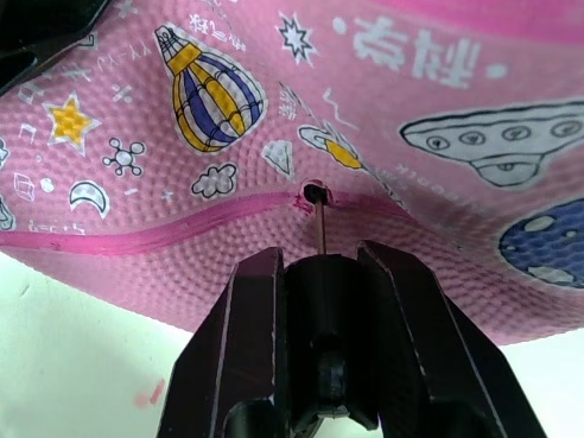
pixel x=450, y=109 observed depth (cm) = 6.1
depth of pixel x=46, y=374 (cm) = 25.2
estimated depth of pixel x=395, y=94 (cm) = 6.2
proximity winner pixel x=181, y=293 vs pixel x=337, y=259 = pixel x=337, y=259
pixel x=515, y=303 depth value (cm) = 9.4
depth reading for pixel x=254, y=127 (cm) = 10.2
